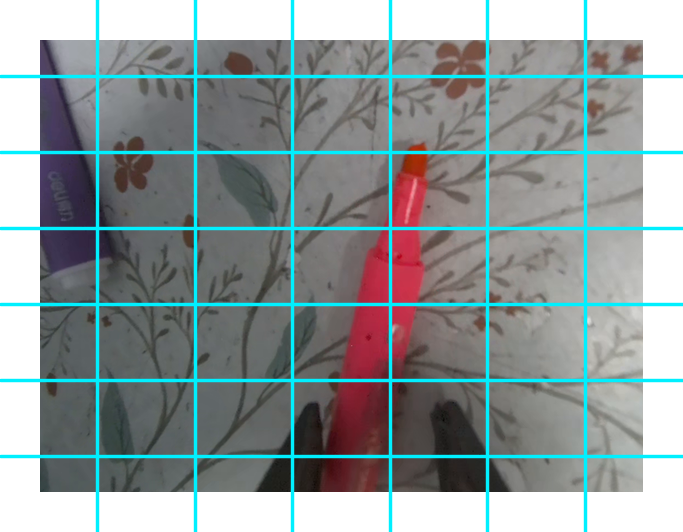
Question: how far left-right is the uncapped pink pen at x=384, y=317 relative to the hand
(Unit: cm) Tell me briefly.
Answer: Estimate: 0.2 centimeters right.

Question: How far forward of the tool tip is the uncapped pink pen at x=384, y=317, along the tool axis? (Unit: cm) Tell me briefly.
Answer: Something like 0.6 centimeters.

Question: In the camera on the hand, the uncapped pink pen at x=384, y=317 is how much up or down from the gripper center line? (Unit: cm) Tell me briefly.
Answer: Roughly 2.8 centimeters up.

